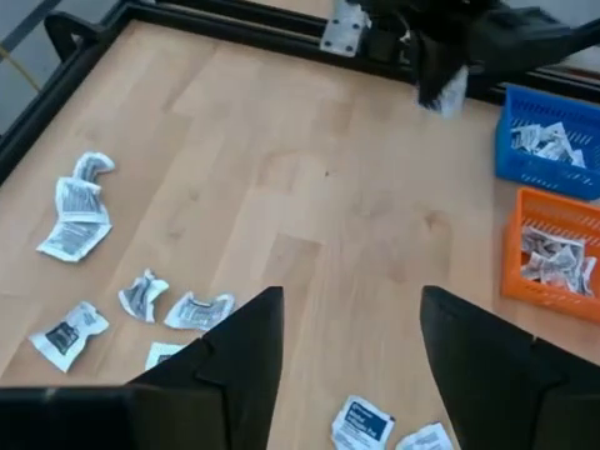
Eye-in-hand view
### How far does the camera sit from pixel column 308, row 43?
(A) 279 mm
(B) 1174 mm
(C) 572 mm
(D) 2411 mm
C

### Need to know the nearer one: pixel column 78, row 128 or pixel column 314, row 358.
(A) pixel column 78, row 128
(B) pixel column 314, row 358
B

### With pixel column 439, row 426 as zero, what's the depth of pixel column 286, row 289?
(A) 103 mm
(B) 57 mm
B

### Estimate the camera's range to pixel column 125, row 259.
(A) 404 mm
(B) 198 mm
A

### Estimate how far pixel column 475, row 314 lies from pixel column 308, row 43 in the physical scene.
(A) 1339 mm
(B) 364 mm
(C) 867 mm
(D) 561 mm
D

